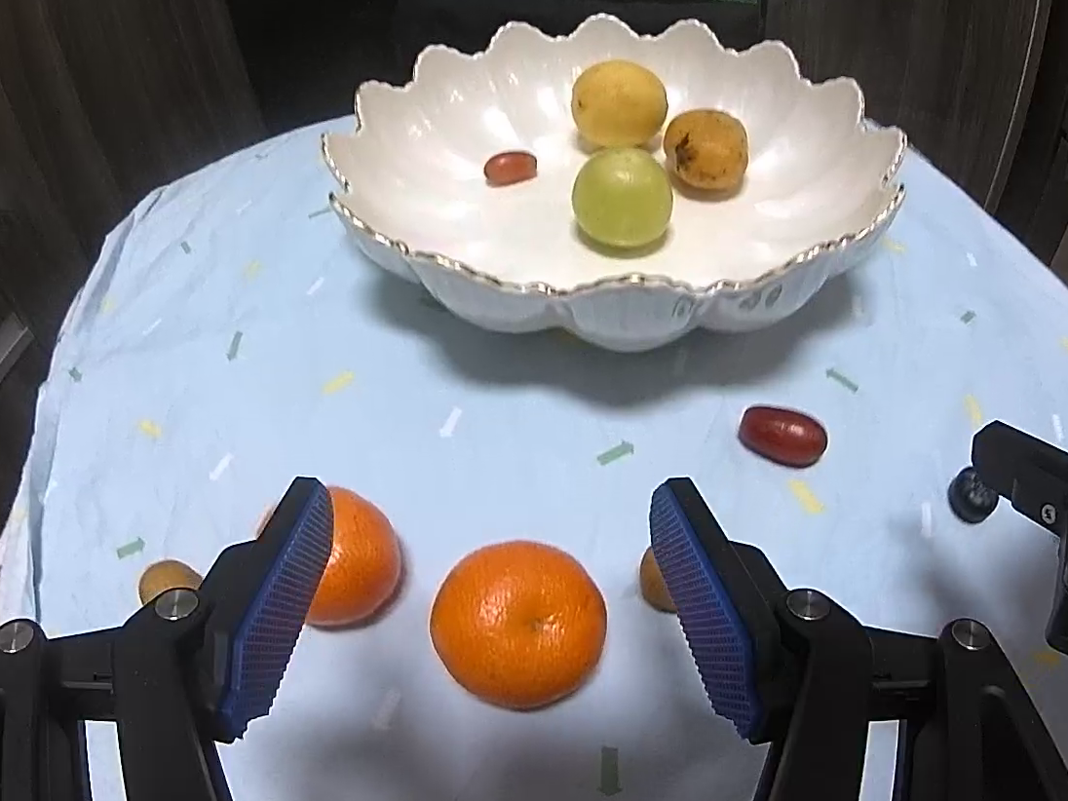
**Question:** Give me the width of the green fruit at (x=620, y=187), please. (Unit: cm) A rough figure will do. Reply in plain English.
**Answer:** In reality, the green fruit at (x=620, y=187) is 5 cm wide.

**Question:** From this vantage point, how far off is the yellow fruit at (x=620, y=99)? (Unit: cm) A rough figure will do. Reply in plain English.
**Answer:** The camera is separated from the yellow fruit at (x=620, y=99) by 31 cm.

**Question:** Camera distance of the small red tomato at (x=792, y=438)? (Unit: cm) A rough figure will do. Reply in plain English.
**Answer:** Along the camera's viewing axis, the small red tomato at (x=792, y=438) is 19 cm out.

